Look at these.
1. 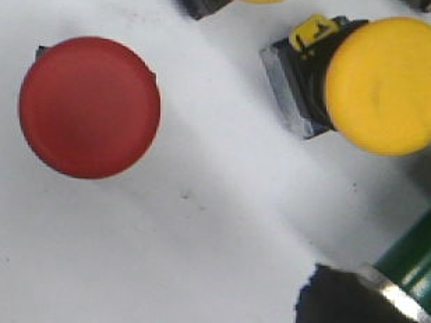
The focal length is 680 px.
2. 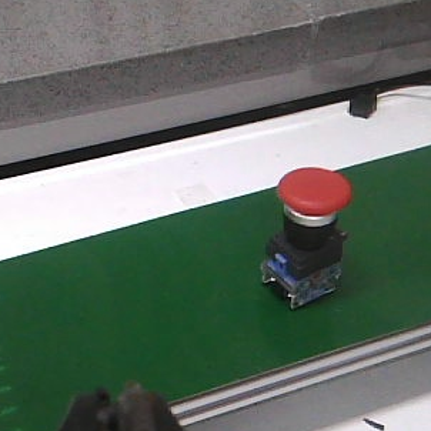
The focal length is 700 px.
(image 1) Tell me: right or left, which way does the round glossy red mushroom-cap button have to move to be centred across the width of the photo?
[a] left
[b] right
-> b
